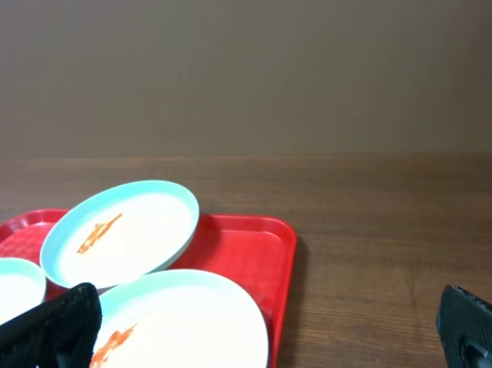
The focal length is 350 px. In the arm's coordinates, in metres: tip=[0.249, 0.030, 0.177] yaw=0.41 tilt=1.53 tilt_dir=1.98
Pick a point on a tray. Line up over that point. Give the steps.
Tray: at (251, 244)
Where the gripper would land: below the image
Error right in the image ≈ -0.036 m
Error up in the image ≈ 0.260 m
Image right, in the arm's axes = (cos(yaw), sin(yaw)) = (cos(0.41), sin(0.41)) = (0.917, 0.399)
Image up, in the arm's axes = (-sin(yaw), cos(yaw)) = (-0.399, 0.917)
Move = error right × image right + error up × image up = -0.036 × (0.917, 0.399) + 0.260 × (-0.399, 0.917) = (-0.137, 0.224) m
Goal = tip + move = (0.249, 0.030) + (-0.137, 0.224) = (0.112, 0.254) m
Distance to move = √((-0.137)² + 0.224²) = 0.263 m
Already lined up (within 0.02 m)? 0.263 ≥ 0.02, so no
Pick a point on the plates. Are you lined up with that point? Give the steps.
Plates: at (120, 233)
Where the gripper would land: below the image
Error right in the image ≈ -0.201 m
Error up in the image ≈ 0.283 m
Image right, in the arm's axes = (cos(yaw), sin(yaw)) = (cos(0.41), sin(0.41)) = (0.917, 0.399)
Image up, in the arm's axes = (-sin(yaw), cos(yaw)) = (-0.399, 0.917)
Move = error right × image right + error up × image up = -0.201 × (0.917, 0.399) + 0.283 × (-0.399, 0.917) = (-0.297, 0.179) m
Goal = tip + move = (0.249, 0.030) + (-0.297, 0.179) = (-0.048, 0.209) m
Distance to move = √((-0.297)² + 0.179²) = 0.347 m
Lined up (within 0.02 m)? 0.347 ≥ 0.02, so no
